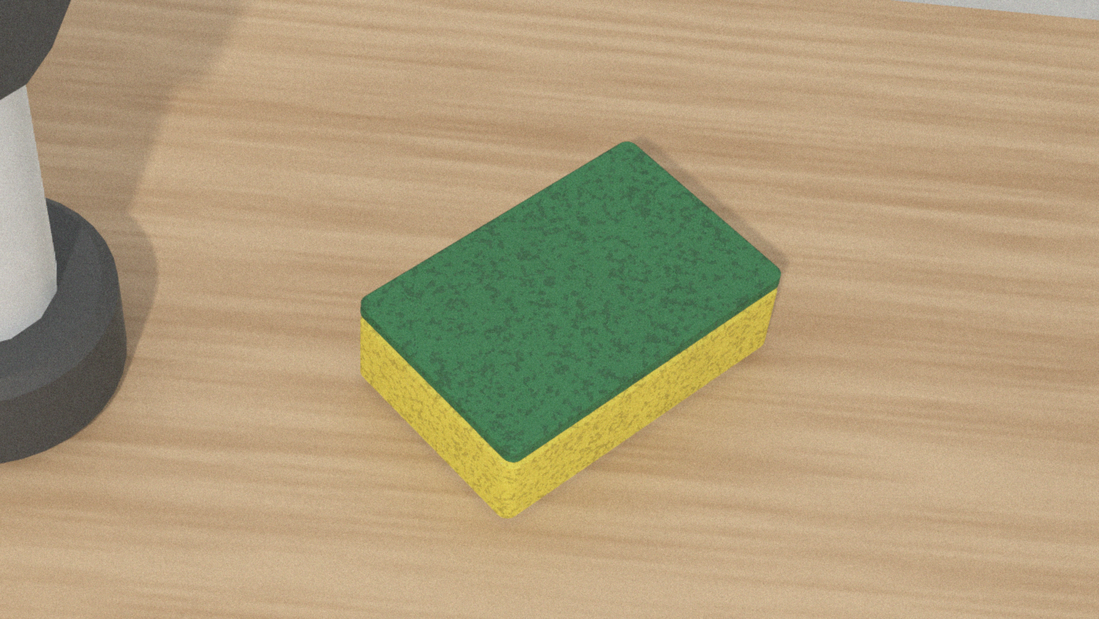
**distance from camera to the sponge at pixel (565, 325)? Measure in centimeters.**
56.1

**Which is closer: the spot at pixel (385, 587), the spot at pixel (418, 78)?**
spot at pixel (385, 587)

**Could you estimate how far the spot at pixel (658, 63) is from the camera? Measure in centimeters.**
67.5

